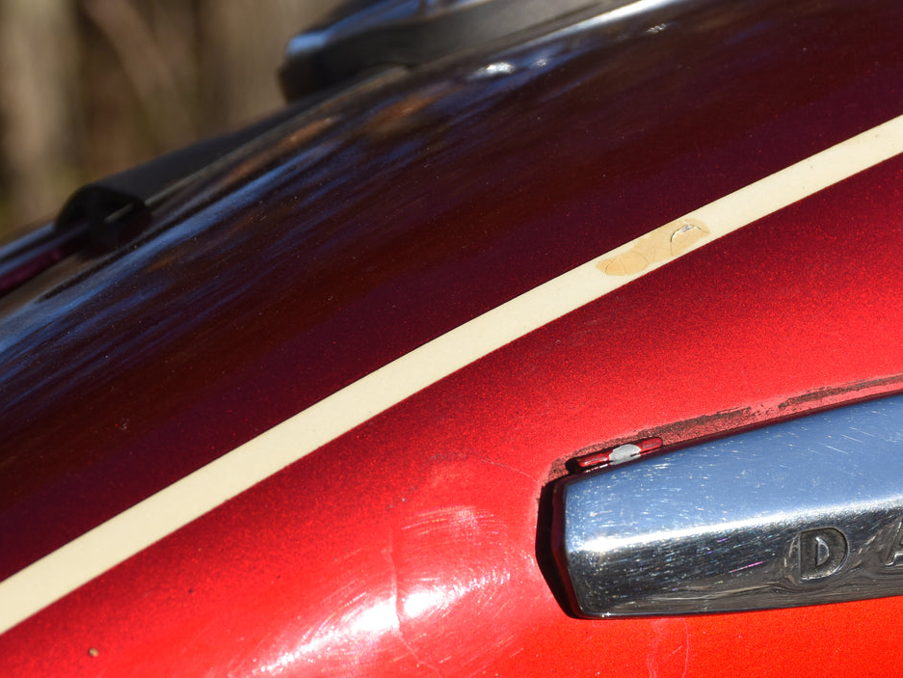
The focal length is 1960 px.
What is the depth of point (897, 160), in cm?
35.4
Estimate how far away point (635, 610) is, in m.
0.324
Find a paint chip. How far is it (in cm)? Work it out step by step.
Position in the image: (656, 247)
Edge pixels: (603, 271), (706, 225)
Span in the image = √((706 − 603)² + (271 − 225)²) = 113 px
Real span ≈ 2.0 cm
Depth = focal length × real span / span in the image = 1960 × 2.0 / 113 = 34.7 cm
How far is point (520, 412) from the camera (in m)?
0.331
